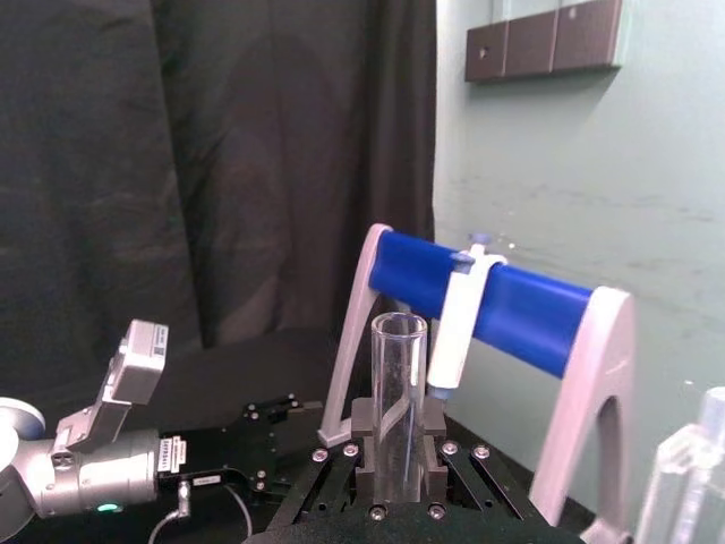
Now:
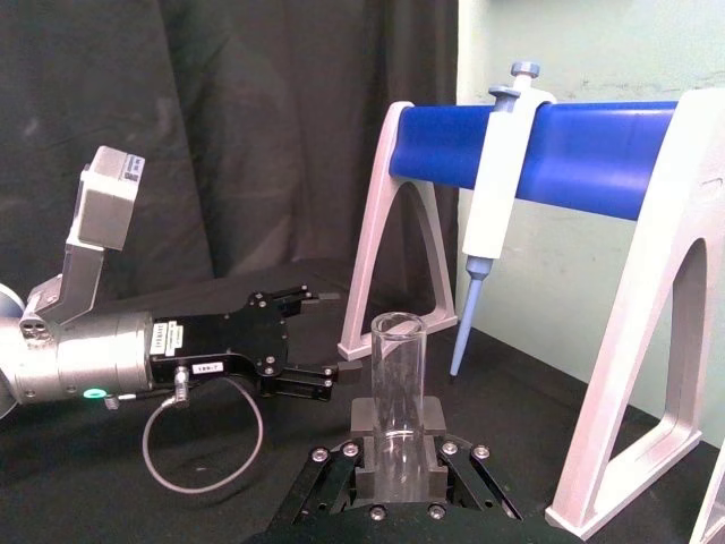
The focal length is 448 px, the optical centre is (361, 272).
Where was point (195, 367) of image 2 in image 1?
[195, 480]
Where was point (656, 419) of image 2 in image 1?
[592, 516]
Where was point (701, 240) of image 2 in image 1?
[614, 396]
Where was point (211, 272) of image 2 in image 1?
[200, 343]
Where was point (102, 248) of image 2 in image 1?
[130, 403]
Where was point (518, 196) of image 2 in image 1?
[474, 336]
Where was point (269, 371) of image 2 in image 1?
[260, 485]
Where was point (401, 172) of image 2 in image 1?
[379, 288]
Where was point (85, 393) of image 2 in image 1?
[99, 508]
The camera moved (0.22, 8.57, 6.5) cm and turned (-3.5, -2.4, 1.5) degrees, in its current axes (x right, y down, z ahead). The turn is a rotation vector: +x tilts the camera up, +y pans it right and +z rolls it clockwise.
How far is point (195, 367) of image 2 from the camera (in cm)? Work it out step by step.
Same point in image 1: (195, 480)
Lens distortion: small
With the camera's turn undone = (195, 480) rotated by (3.5, 2.4, -1.5) degrees = (225, 449)
Shift in y = 449 − 367 = 82 px
Pixels from centre = 449 − 272 = 177 px
Depth = (focal length × move down − pixels from centre × move ahead) ÷ shift = (448 × 8.57 − 177 × 6.5) ÷ 82 = (3839.36 − 1150.5) ÷ 82 = 2688.86 ÷ 82 = 32.8 cm
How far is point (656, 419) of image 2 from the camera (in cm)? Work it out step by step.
Same point in image 1: (592, 516)
Lens distortion: small
With the camera's turn undone = (592, 516) rotated by (3.5, 2.4, -1.5) degrees = (615, 480)
Shift in y = 480 − 419 = 61 px
Pixels from centre = 480 − 272 = 208 px
Depth = (focal length × move down − pixels from centre × move ahead) ÷ shift = (448 × 8.57 − 208 × 6.5) ÷ 61 = (3839.36 − 1352) ÷ 61 = 2487.36 ÷ 61 = 40.8 cm
